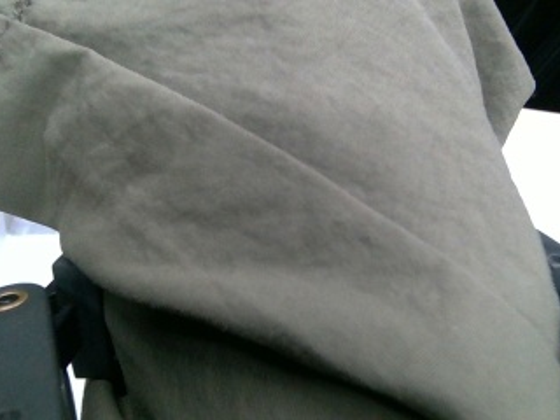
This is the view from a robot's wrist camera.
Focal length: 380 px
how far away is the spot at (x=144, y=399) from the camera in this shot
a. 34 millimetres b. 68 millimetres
b
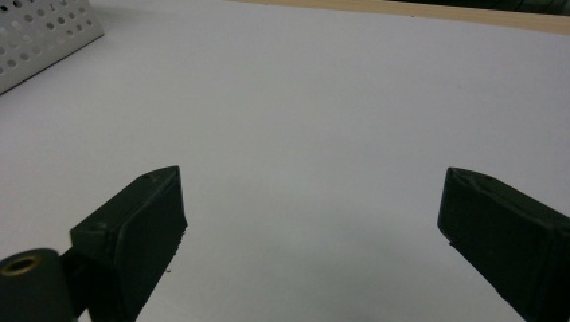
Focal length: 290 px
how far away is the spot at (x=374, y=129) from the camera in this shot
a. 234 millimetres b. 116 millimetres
a
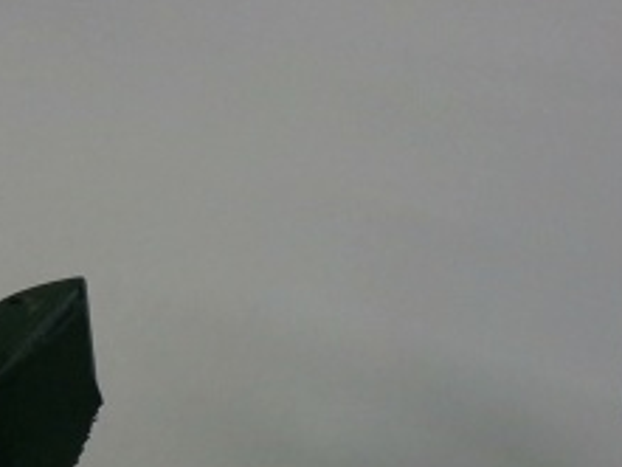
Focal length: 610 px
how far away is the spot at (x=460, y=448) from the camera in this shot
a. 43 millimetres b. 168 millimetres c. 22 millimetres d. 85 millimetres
b
